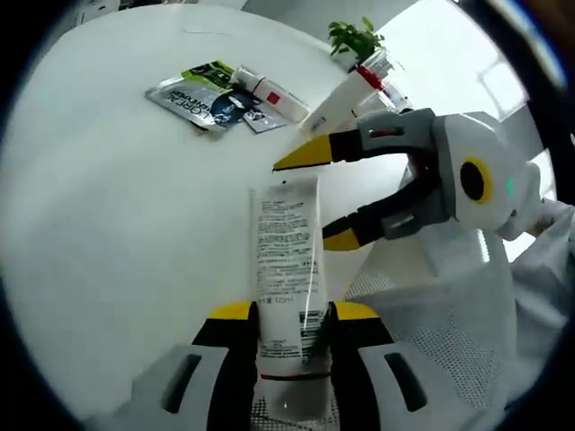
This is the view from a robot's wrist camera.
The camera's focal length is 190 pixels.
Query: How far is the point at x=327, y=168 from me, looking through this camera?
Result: 25.2 cm.
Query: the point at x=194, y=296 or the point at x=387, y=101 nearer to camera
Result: The point at x=194, y=296.
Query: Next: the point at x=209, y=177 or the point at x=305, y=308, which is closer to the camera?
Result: The point at x=305, y=308.
